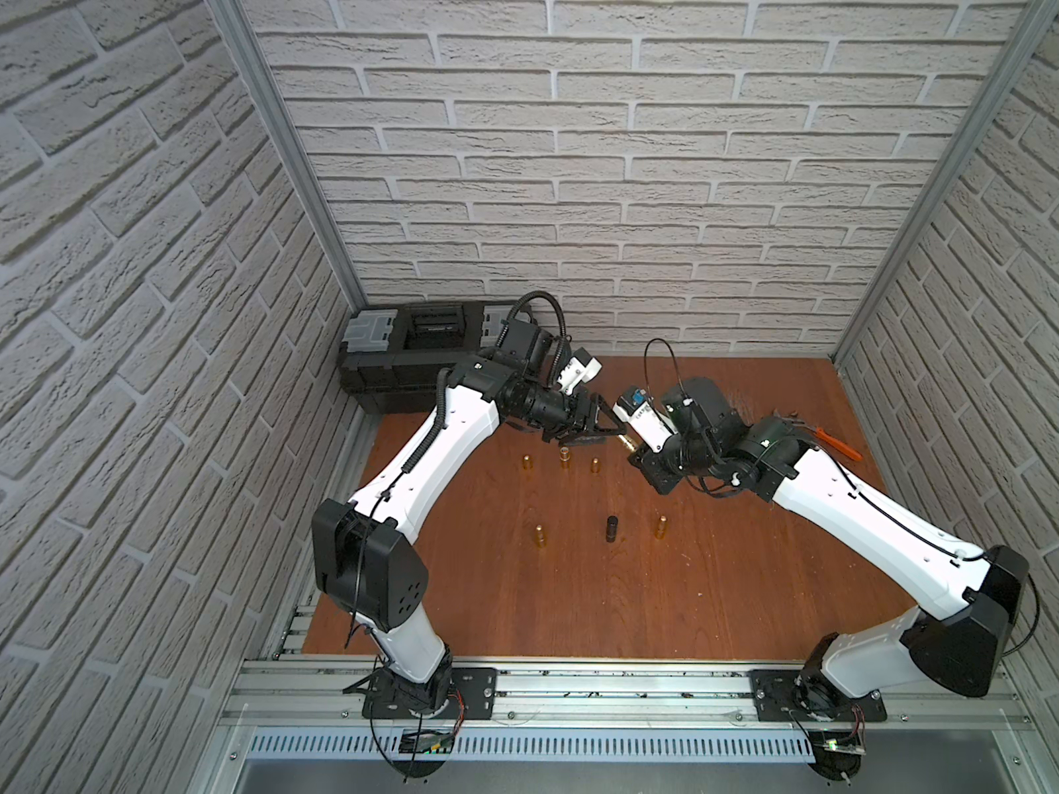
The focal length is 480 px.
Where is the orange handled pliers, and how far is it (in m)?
(836, 443), 1.055 m
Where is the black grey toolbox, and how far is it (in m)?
(412, 345), 1.028 m
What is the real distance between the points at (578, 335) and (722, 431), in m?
0.73
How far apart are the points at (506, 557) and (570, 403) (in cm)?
38.3
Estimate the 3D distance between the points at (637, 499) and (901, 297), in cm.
71.8
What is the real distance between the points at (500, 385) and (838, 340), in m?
1.02
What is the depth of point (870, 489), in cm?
47.9
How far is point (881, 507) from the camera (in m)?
0.46
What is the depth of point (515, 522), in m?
0.94
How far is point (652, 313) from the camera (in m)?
1.18
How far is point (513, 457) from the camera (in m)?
1.04
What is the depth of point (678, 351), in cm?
126.6
